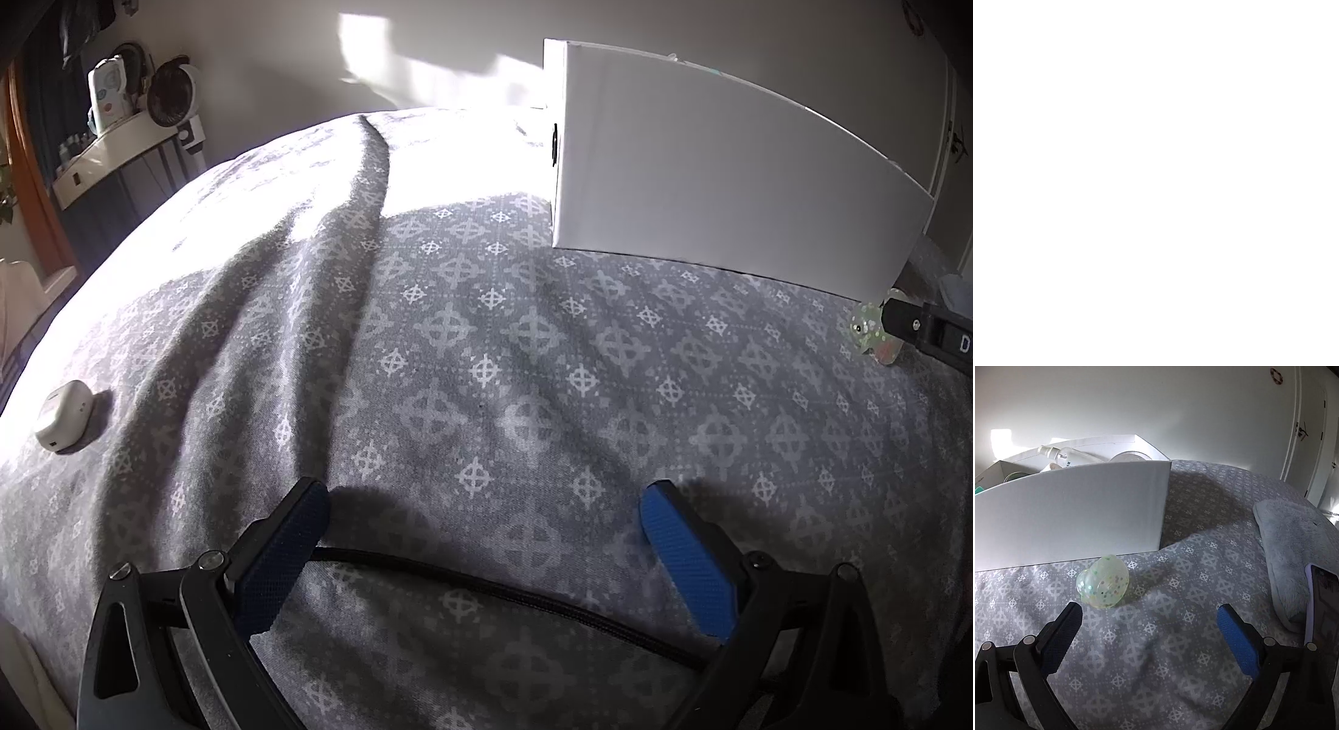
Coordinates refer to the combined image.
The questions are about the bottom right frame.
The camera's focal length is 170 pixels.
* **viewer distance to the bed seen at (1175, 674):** 0.115 m
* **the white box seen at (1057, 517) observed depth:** 0.150 m
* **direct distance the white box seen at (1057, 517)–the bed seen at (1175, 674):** 0.180 m
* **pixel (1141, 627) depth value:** 0.145 m
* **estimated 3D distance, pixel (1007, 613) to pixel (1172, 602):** 0.185 m
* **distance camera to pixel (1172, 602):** 0.165 m
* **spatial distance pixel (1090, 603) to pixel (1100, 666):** 0.058 m
